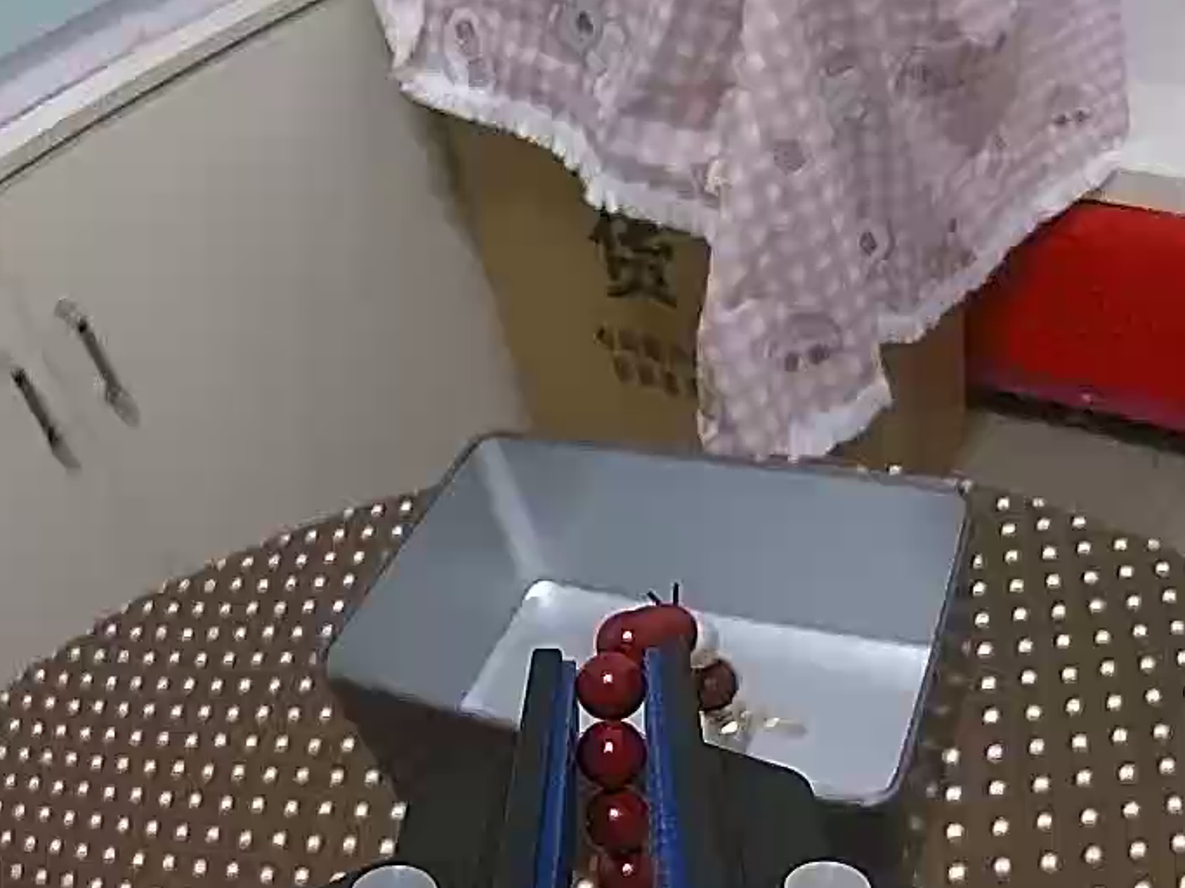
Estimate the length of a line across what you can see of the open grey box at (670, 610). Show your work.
True size ≈ 15.6 cm
Endpoints: (383, 569), (934, 649)
Apparent size = √((934 − 383)² + (649 − 569)²) = 557 px
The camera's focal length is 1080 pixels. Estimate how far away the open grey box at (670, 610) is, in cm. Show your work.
Depth = focal length × true size ÷ apparent size = 1080 × 15.6 ÷ 557 = 30.2 cm
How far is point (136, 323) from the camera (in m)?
0.89
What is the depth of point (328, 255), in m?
1.04
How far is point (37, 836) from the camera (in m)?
0.30
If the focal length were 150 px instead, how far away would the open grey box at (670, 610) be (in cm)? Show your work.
Depth = focal length × true size ÷ apparent size = 150 × 15.6 ÷ 557 = 4.2 cm
